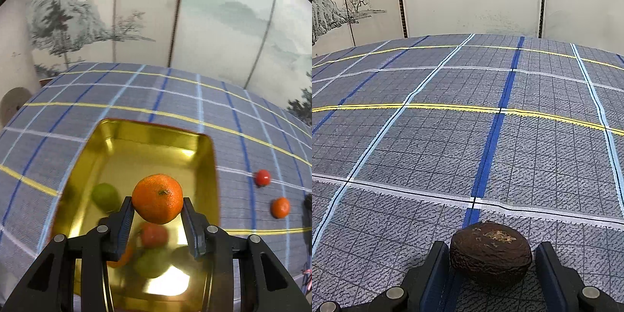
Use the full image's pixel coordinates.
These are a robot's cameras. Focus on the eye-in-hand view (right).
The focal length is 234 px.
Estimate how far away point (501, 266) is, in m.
0.10
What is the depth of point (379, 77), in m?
0.28
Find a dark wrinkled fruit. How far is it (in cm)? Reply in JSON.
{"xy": [491, 258], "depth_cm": 10.0}
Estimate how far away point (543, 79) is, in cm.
26.5
